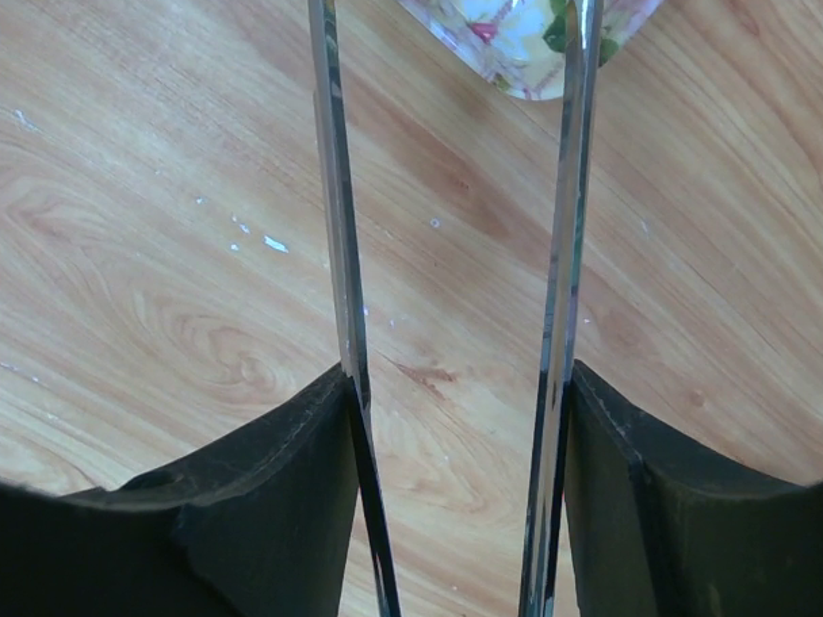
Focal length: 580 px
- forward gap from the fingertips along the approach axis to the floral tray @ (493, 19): 9.3 centimeters
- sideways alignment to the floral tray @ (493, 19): 1.5 centimeters to the right
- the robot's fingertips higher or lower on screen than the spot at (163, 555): higher
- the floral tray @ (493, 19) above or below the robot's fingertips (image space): above
